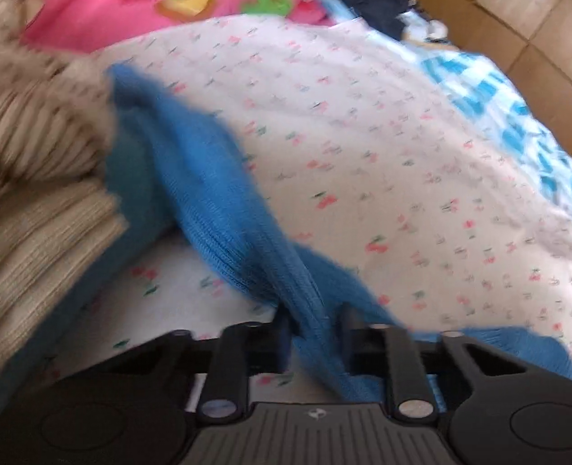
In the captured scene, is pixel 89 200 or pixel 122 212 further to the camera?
pixel 122 212

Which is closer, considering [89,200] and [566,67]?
[89,200]

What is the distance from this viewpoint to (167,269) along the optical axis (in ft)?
0.532

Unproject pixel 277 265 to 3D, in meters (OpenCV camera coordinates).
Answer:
(-0.003, 0.013, 0.134)

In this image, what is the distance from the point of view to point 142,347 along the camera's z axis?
0.084 meters

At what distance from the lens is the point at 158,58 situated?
0.831 feet

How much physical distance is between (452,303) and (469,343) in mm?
147

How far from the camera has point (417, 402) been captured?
5.9 centimetres

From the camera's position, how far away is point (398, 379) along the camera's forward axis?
0.226ft

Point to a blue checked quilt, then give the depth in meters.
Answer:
(516, 107), 0.701 meters

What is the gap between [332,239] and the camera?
0.662ft

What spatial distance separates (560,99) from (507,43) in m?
0.469

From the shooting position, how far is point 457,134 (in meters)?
0.395

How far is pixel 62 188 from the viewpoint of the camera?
8.6cm

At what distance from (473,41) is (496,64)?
7.85 inches

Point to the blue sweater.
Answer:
[233,206]

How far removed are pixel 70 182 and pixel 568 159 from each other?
112.0cm

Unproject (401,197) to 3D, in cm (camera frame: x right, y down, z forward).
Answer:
(9.1, -2.8, 25.5)

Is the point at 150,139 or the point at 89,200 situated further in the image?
the point at 150,139
